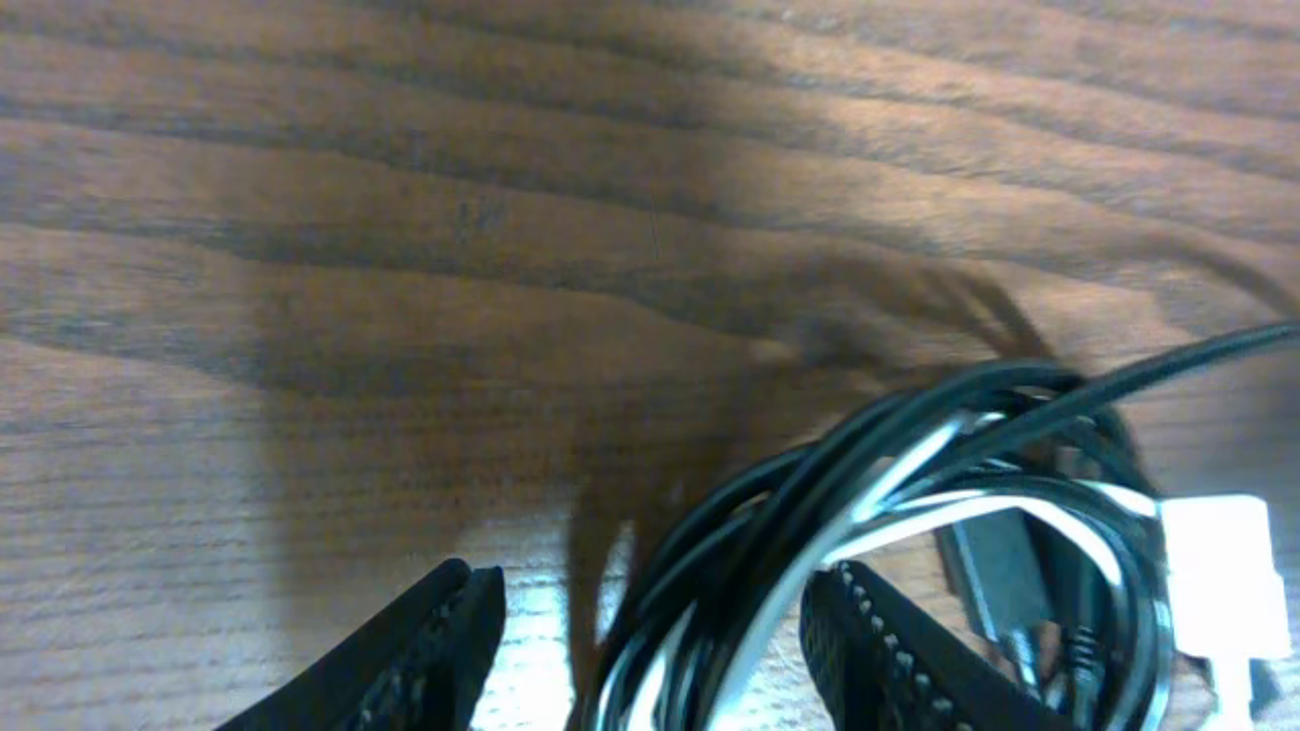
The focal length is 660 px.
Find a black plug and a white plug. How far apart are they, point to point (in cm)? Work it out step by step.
Black plug: at (990, 559), depth ≈ 11.9 cm
White plug: at (1225, 581), depth ≈ 10.0 cm
Difference across the image ≈ 2.7 cm
Depth difference = 11.9 − 10.0 = 1.9 cm
Total distance = √(difference across the image² + depth difference²) = √(2.7² + 1.9²) = 3.3 cm
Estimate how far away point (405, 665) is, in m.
0.070
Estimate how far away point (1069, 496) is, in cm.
10.8
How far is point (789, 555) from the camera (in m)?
0.095
